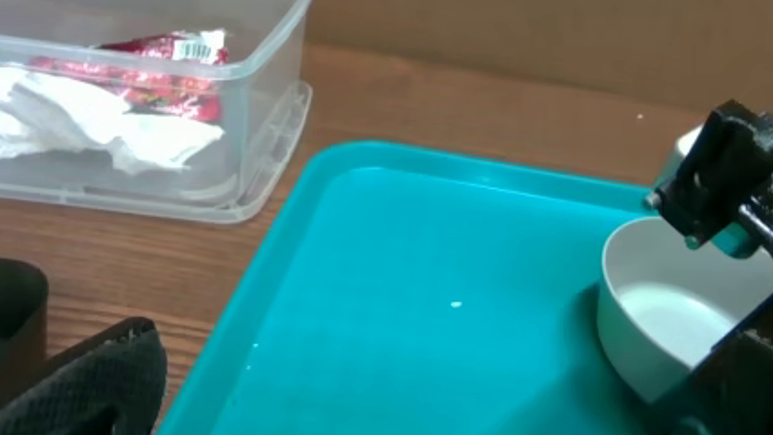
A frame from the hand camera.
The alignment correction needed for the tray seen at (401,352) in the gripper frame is 2.4cm to the left and 15.2cm down.
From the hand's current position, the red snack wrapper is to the left.
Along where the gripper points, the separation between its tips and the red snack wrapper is 22.7cm.
